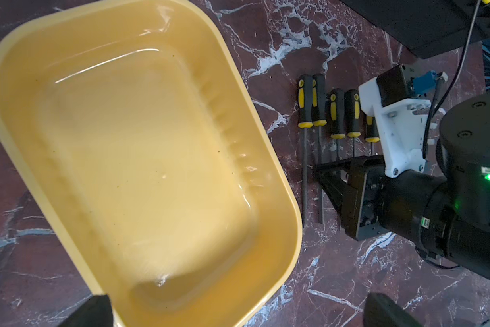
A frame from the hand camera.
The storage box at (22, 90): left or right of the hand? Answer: For the storage box at (22, 90), it's left.
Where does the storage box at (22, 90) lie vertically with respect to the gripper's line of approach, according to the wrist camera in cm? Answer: The storage box at (22, 90) is 3.9cm up.
